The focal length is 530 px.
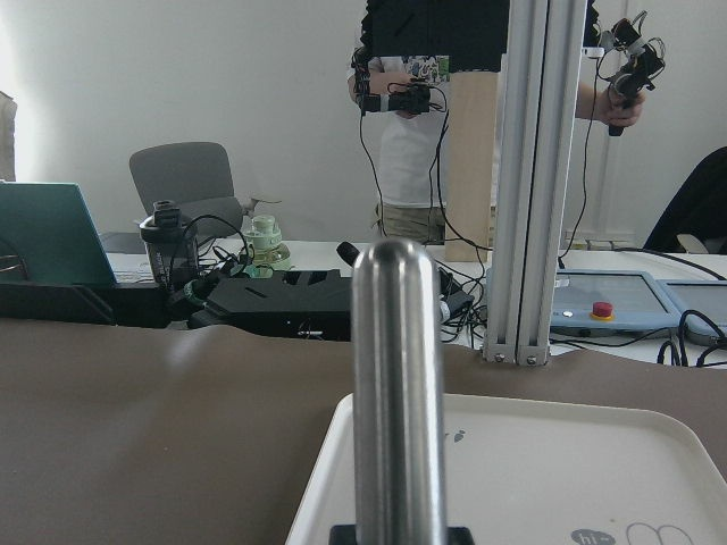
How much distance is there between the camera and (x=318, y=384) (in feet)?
1.789

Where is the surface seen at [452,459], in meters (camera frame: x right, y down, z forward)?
(0.073, 0.151, 0.434)

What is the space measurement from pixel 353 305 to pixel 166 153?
7.566ft

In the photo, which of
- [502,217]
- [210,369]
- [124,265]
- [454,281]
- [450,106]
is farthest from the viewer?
[124,265]

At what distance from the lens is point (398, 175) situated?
150.6 centimetres

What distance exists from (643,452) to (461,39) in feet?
2.785

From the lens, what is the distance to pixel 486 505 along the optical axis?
15.27 inches

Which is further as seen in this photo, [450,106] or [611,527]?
[450,106]

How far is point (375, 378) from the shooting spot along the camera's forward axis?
99 mm

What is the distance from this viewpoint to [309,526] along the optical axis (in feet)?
1.211

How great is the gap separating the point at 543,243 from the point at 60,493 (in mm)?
470

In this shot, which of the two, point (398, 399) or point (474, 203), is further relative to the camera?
point (474, 203)

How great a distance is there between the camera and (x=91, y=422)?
1.618 ft

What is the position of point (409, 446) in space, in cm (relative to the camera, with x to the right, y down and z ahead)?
(0.8, 3.1, 9.5)

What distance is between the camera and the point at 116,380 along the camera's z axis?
56.1 centimetres

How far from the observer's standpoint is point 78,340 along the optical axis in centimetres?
65.0

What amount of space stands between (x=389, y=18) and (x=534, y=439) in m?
0.871

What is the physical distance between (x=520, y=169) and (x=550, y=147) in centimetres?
3.2

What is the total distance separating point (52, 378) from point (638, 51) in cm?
112.7

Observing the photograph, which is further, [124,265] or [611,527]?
[124,265]

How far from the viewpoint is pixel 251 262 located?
0.920 m

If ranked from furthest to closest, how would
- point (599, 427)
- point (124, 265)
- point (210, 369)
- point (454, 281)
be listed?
point (124, 265) → point (454, 281) → point (210, 369) → point (599, 427)

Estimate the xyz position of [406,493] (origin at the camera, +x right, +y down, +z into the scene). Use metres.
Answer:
(0.007, 0.038, 0.093)
